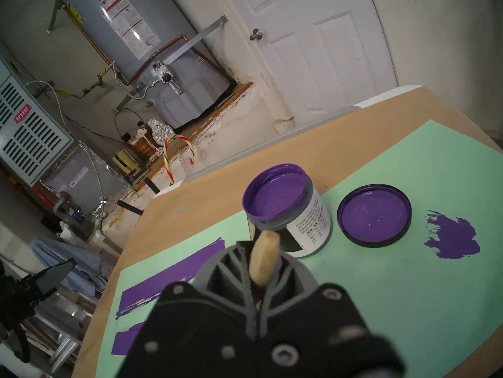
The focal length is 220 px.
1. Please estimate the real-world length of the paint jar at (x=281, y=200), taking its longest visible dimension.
approx. 9.9 cm
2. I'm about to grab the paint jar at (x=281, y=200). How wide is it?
approx. 6.7 cm
